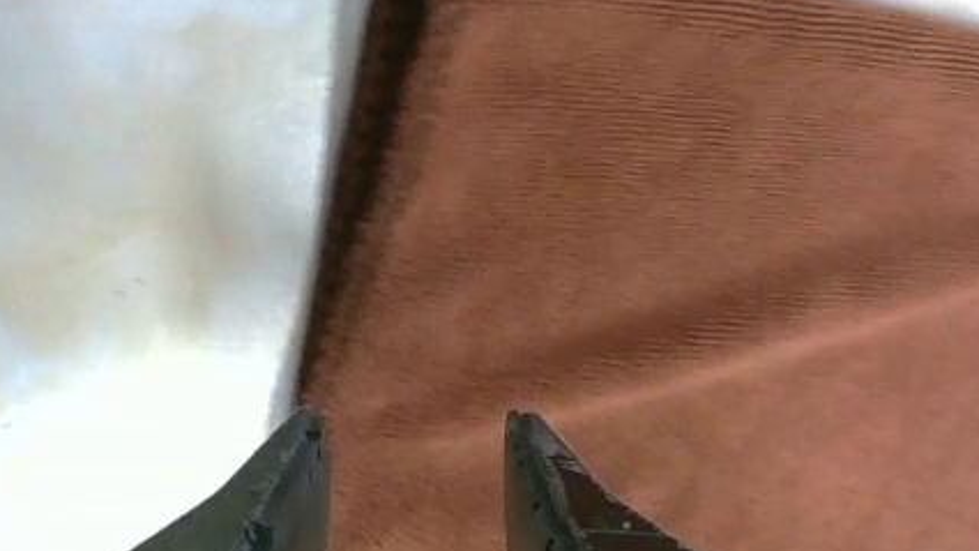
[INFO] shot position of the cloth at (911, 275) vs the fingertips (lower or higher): higher
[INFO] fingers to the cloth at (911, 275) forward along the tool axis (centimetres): 7.2
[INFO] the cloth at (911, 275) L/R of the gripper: right
